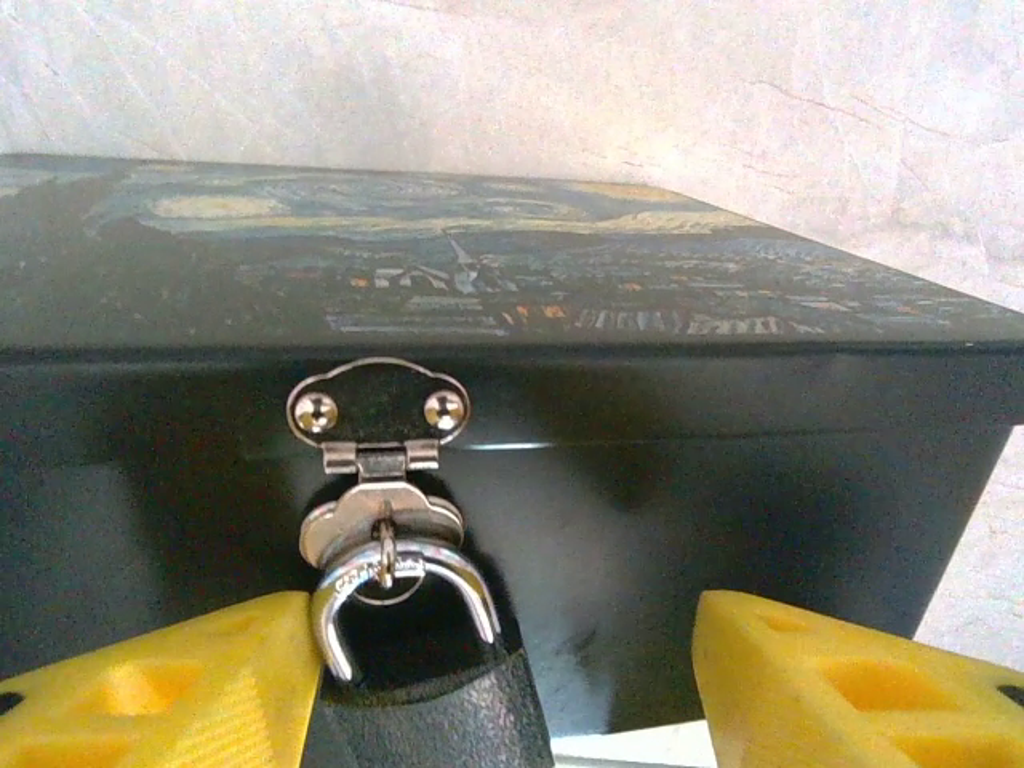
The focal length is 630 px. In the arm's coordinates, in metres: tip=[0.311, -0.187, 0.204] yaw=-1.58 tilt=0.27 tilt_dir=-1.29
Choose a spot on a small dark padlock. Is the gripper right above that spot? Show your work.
Small dark padlock: at (429, 704)
Spot straight below the gripper: (504, 613)
Gap right in the picture ≈ -0.013 m
Gap up in the picture ≈ -0.008 m
Picture right, in the arm's axes = (cos(yaw), sin(yaw)) = (cos(-1.58), sin(-1.58)) = (-0.009, -1.000)
Picture up, in the arm's axes = (-sin(yaw), cos(yaw)) = (1.000, -0.009)
Move = gap right × picture right + gap up × picture up = -0.013 × (-0.009, -1.000) + (-0.008) × (1.000, -0.009) = (-0.008, 0.013) m
Goal = tip + move = (0.311, -0.187) + (-0.008, 0.013) = (0.303, -0.174) m
Length of the move = √((-0.008)² + 0.013²) = 0.015 m
Lined up (within 0.02 m)? 0.015 < 0.02, so yes
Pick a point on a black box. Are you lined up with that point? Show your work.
Black box: at (720, 463)
Spot straight below the gripper: (504, 613)
Gap right in the picture ≈ 0.037 m
Gap up in the picture ≈ 0.018 m
Picture right, in the arm's axes = (cos(yaw), sin(yaw)) = (cos(-1.58), sin(-1.58)) = (-0.009, -1.000)
Picture up, in the arm's axes = (-sin(yaw), cos(yaw)) = (1.000, -0.009)
Move = gap right × picture right + gap up × picture up = 0.037 × (-0.009, -1.000) + 0.018 × (1.000, -0.009) = (0.018, -0.037) m
Goal = tip + move = (0.311, -0.187) + (0.018, -0.037) = (0.329, -0.224) m
Length of the move = √(0.018² + (-0.037)²) = 0.041 m
Lined up (within 0.02 m)? 0.041 ≥ 0.02, so no
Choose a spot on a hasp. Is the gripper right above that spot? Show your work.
Hasp: at (380, 412)
Spot straight below the gripper: (504, 613)
Gap right in the picture ≈ -0.015 m
Gap up in the picture ≈ 0.034 m
Picture right, in the arm's axes = (cos(yaw), sin(yaw)) = (cos(-1.58), sin(-1.58)) = (-0.009, -1.000)
Picture up, in the arm's axes = (-sin(yaw), cos(yaw)) = (1.000, -0.009)
Move = gap right × picture right + gap up × picture up = -0.015 × (-0.009, -1.000) + 0.034 × (1.000, -0.009) = (0.034, 0.015) m
Goal = tip + move = (0.311, -0.187) + (0.034, 0.015) = (0.345, -0.172) m
Length of the move = √(0.034² + 0.015²) = 0.037 m
Lined up (within 0.02 m)? 0.037 ≥ 0.02, so no
